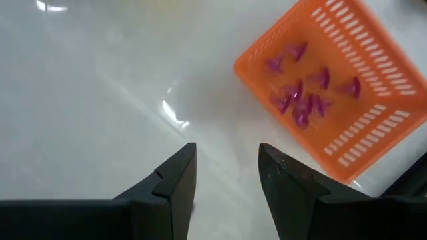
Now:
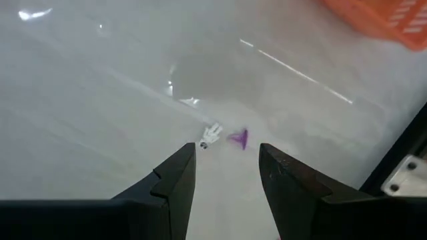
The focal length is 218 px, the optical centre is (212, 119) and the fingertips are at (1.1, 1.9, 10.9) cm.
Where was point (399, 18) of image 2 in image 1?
[336, 148]
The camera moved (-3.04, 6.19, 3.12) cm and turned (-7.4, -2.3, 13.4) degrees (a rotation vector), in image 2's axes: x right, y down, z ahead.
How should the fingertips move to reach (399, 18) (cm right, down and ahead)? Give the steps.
Match in image 1: (336, 148)
Lens distortion: small
Corrected for the turn = (336, 148) rotated by (7.4, 2.3, -13.4) degrees = (348, 89)
Parallax in y = 89 - 18 = 71 px
Pixels from centre = 89 - 119 = -30 px
Depth = (focal length * move down - pixels from centre * move ahead) / parallax = (218 * 6.19 - (-30) * 3.12) / 71 = (1349.42 - (-93.6)) / 71 = 1443.02 / 71 = 20.3 cm
Right of the camera ~ 17.7 cm
Down from the camera ~ -9.5 cm
From the fingertips = (right, down, depth) - fingertips = (17.7, -9.5, 20.3) - (1.1, 1.9, 10.9) = (16.6, -11.4, 9.4) cm
Between the fingers? no
